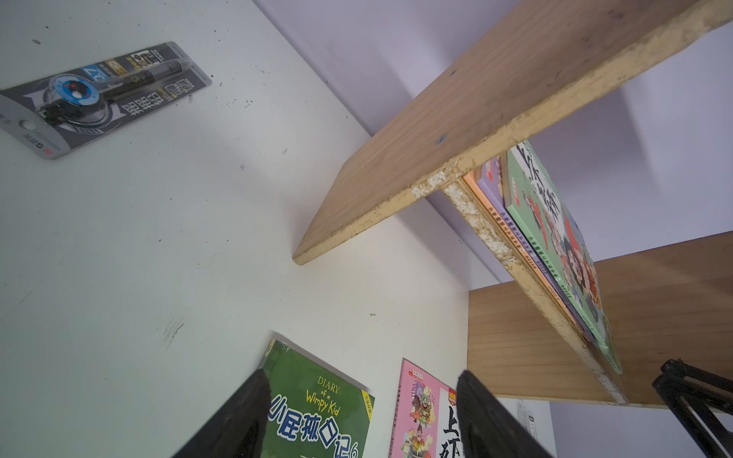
Q1. In image space from the wrist cam, does the gripper go up or down toward the carded pen pack at (99, 94)?
A1. Up from the camera's view.

Q2. I'd like to know the vertical offset, gripper frame, from my fingers' line to the orange book at (471, 184).
A2. 37 mm up.

Q3. Approach-axis distance from fingertips to the carded pen pack at (99, 94), please.
A3. I'd say 202 mm.

Q4. Could you work out how far sideways the hand must move to line up with the orange book at (471, 184)?
A4. From here, 74 mm to the right.

Q5. How far past the fingertips, in the pointing direction, is the orange book at (471, 184)?
A5. About 109 mm along the axis.

